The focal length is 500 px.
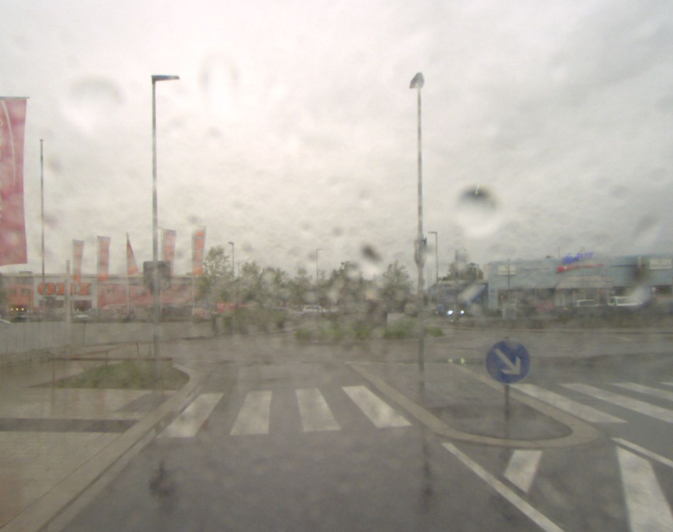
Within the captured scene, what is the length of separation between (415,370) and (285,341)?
1453 cm

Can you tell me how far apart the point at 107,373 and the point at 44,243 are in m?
7.41

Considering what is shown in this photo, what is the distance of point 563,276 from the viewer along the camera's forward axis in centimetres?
5582

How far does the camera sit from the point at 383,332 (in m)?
24.9

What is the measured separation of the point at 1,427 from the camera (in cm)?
691

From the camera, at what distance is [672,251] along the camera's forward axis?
5344cm

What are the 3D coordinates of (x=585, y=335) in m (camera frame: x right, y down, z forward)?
(12.62, 3.69, 26.32)

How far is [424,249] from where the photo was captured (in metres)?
14.5

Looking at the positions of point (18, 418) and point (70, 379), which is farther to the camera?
point (70, 379)

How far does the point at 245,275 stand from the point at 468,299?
109 ft

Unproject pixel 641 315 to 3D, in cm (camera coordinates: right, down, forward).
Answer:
(2078, 362, 3579)

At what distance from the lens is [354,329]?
2525cm

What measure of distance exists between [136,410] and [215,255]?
194ft

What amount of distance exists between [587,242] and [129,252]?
47384 mm

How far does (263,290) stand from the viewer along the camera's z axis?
7759 centimetres

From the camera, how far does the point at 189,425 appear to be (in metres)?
7.58

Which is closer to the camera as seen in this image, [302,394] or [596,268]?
[302,394]

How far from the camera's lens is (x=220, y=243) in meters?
67.3

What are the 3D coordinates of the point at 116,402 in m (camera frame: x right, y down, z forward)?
(-4.43, 2.74, 9.35)

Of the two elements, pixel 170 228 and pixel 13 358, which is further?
pixel 170 228

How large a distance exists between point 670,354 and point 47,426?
3882 centimetres

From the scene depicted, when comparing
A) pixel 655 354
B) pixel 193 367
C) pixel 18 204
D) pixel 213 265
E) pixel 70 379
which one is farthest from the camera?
pixel 213 265

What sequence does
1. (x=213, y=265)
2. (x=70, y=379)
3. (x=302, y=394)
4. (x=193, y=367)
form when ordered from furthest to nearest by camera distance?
(x=213, y=265) > (x=193, y=367) > (x=70, y=379) > (x=302, y=394)
